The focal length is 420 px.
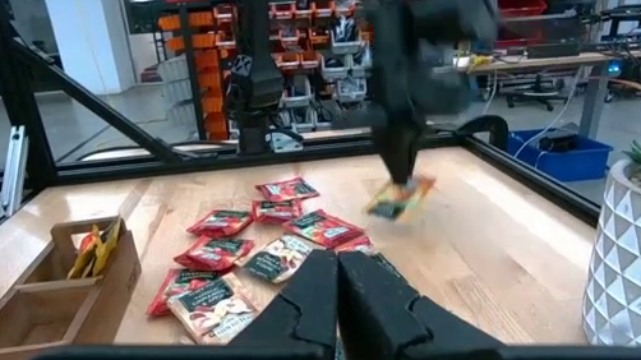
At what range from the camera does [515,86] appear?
12.932 ft

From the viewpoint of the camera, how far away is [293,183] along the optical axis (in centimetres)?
61.4

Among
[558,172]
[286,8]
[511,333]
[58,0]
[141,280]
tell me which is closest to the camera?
[511,333]

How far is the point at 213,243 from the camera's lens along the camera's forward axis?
456mm

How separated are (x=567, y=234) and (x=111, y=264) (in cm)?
45.5

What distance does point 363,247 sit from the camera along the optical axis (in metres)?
0.436

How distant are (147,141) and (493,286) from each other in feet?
1.816

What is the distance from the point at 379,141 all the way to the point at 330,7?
186.3cm

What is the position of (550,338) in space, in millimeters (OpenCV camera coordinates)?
(170, 118, 311)

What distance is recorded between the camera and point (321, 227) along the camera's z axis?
0.473 meters

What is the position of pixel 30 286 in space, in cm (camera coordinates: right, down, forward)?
(-23.9, 8.8, 32.0)

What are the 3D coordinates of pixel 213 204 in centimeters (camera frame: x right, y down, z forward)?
(-14.8, 3.5, 56.2)

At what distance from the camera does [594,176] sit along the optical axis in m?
2.521

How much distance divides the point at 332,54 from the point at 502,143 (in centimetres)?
158.4

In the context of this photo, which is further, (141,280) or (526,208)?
(526,208)

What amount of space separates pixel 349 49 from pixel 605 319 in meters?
2.050

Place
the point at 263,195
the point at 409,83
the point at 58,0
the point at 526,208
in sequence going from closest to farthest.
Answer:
the point at 409,83 → the point at 526,208 → the point at 263,195 → the point at 58,0

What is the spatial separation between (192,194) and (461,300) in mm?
401

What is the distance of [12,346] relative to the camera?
0.294 m

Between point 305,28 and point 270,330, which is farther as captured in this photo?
point 305,28

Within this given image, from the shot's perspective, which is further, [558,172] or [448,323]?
[558,172]

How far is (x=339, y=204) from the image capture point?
0.546m

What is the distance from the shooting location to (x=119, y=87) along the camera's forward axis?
14.838ft
